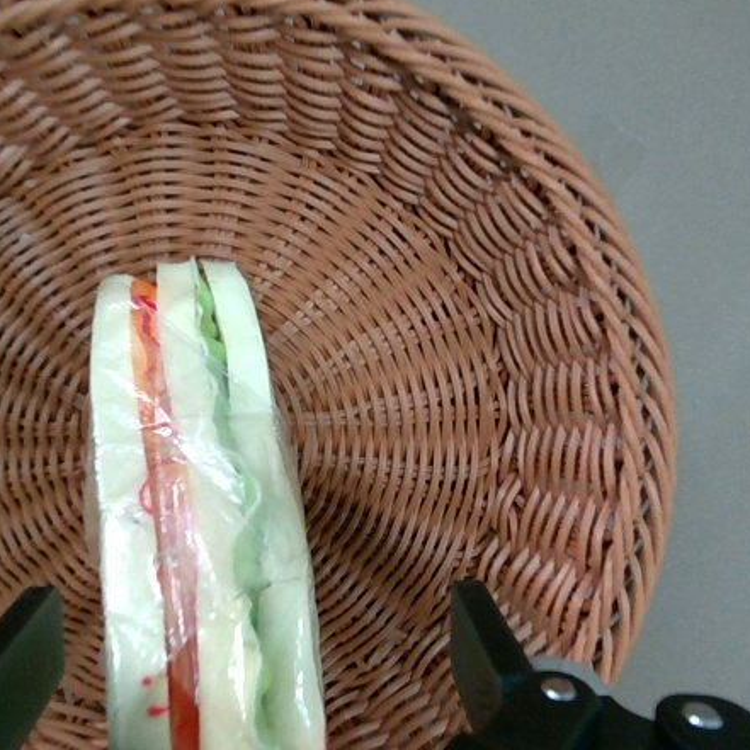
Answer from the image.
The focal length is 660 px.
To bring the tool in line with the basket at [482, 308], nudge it right.
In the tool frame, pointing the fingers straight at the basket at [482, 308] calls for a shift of 7.7 cm right and 5.5 cm up.
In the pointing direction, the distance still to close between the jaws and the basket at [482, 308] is 8.0 cm.
